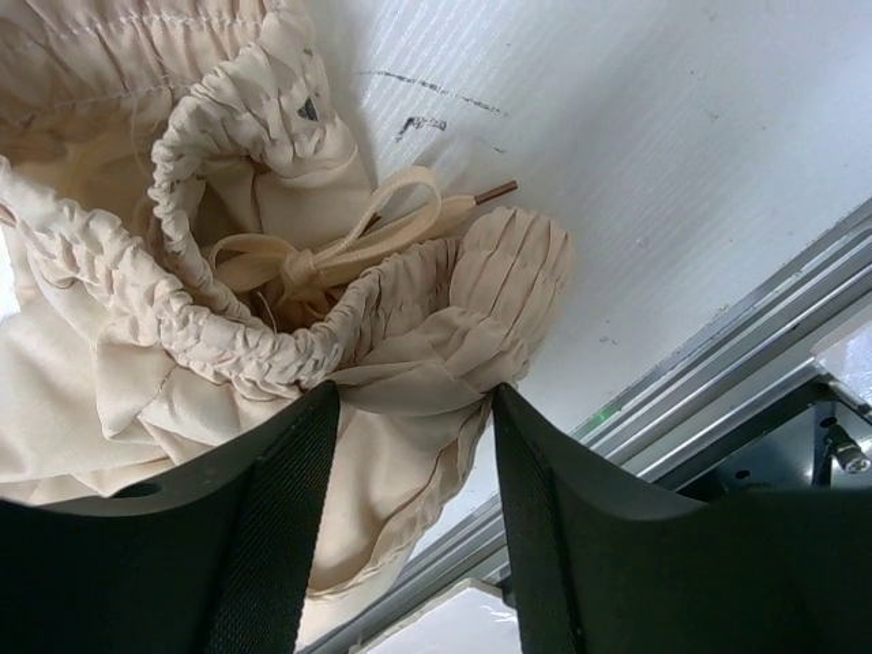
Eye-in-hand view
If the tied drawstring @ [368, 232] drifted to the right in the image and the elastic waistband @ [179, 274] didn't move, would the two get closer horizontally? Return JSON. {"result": "no"}
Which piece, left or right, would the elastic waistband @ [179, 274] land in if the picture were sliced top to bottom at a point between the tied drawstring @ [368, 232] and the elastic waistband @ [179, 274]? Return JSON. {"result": "left"}
